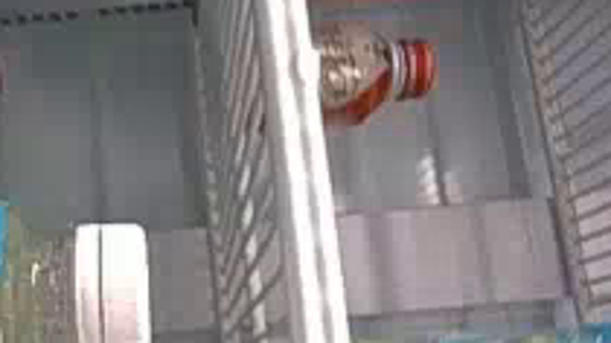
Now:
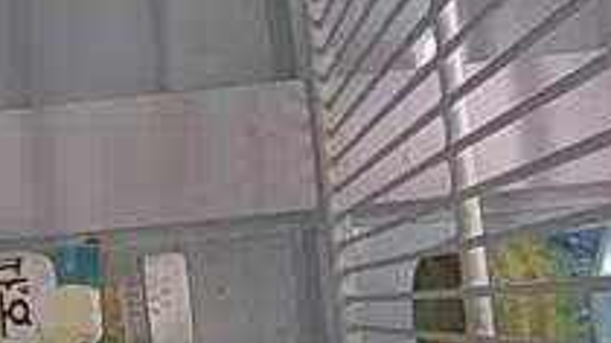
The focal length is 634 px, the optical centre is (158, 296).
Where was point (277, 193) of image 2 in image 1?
[184, 315]
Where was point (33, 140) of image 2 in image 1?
out of view
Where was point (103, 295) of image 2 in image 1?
out of view
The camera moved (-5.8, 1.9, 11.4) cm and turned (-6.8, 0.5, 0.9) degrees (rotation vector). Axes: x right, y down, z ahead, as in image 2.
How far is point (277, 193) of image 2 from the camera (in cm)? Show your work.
Same point in image 1: (184, 315)
Lens distortion: small
Corrected for the turn = (184, 315) rotated by (6.8, -0.5, -0.9) degrees = (178, 239)
Disparity in x = 178 - 277 = -99 px
Pixels from centre = 178 - 158 = 20 px
Depth = (focal length * move right - pixels from centre * move ahead) / disparity = (634 * (-5.8) - 20 * 11.4) / (-99) = (-3677.2 - 228) / (-99) = -3905.2 / (-99) = 39.4 cm
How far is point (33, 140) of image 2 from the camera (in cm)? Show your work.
Same point in image 1: out of view, so can't triangulate
Depth ~ 40.2 cm
